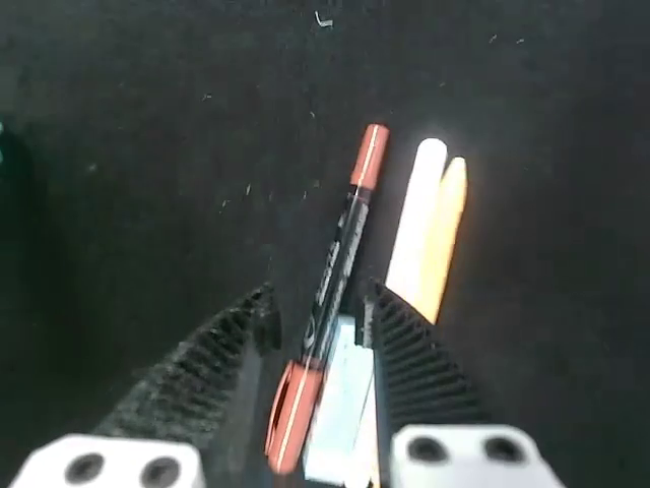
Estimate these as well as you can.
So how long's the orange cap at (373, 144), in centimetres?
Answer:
2.6cm
